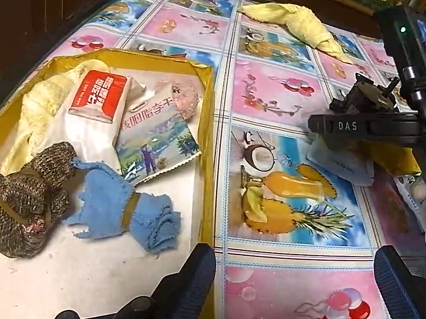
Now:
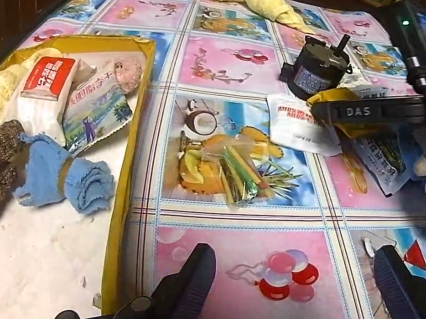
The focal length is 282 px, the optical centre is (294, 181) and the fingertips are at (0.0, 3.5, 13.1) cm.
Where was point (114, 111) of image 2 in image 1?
[177, 143]
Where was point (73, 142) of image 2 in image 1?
[129, 170]
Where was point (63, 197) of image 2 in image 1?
[124, 231]
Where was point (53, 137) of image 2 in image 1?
[112, 166]
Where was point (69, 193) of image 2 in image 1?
[136, 231]
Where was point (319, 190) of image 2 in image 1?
[369, 230]
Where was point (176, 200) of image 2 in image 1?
[242, 239]
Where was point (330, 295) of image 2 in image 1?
out of view
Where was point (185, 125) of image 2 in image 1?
[244, 159]
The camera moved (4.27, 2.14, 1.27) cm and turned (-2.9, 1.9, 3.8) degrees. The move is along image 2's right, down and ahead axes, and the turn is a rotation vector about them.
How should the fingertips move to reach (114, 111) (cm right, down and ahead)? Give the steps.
In image 1: (177, 143)
Lens distortion: too large to triangulate
Depth by eye ≈ 18.0 cm
Right of the camera ≈ -13.8 cm
Down from the camera ≈ -5.3 cm
From the fingertips = (right, down, depth) − fingertips = (-13.8, -5.3, 18.0) − (0.0, 3.5, 13.1) = (-13.8, -8.8, 4.9) cm
Between the fingers? no
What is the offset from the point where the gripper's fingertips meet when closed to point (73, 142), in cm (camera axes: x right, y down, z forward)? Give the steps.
In image 1: (129, 170)
Lens distortion: too large to triangulate
Depth by eye ≈ 16.9 cm
Right of the camera ≈ -17.3 cm
Down from the camera ≈ -3.0 cm
From the fingertips = (right, down, depth) − fingertips = (-17.3, -3.0, 16.9) − (0.0, 3.5, 13.1) = (-17.3, -6.5, 3.8) cm
Between the fingers? no
